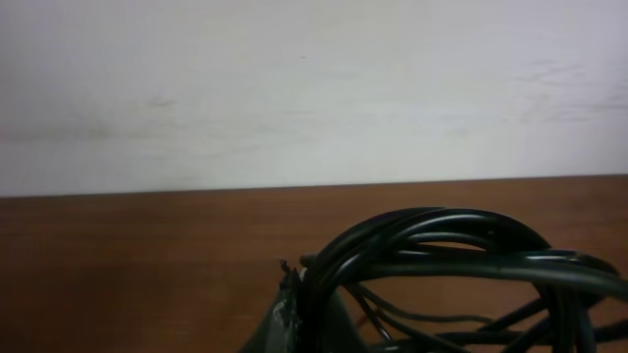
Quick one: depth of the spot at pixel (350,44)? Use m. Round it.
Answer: I'd estimate 0.41 m.
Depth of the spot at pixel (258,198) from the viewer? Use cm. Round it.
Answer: Close to 55 cm.
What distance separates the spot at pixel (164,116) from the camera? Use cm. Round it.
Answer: Close to 48 cm.
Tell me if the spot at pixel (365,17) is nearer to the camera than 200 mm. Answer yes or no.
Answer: no
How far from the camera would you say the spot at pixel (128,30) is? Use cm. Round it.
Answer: I'd say 40 cm.
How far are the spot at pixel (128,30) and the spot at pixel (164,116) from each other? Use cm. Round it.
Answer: Just about 12 cm.
